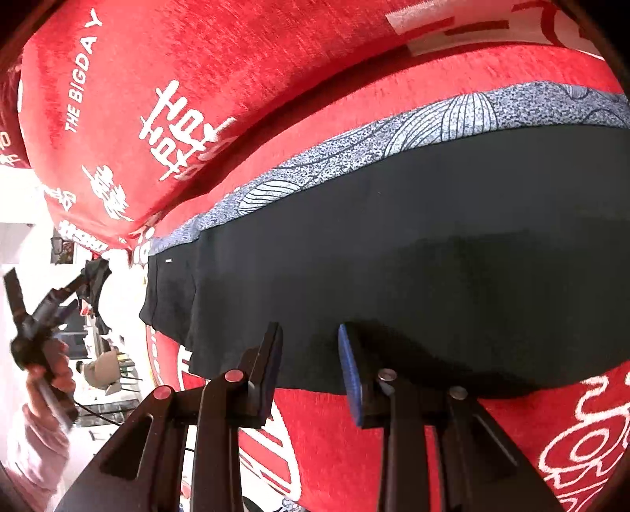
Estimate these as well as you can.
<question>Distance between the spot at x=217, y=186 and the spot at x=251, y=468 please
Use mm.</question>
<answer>416 mm</answer>
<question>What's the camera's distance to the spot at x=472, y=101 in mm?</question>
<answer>88 mm</answer>
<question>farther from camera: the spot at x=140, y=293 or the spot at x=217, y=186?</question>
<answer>the spot at x=140, y=293</answer>
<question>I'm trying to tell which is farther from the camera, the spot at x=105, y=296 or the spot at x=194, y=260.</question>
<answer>the spot at x=105, y=296</answer>
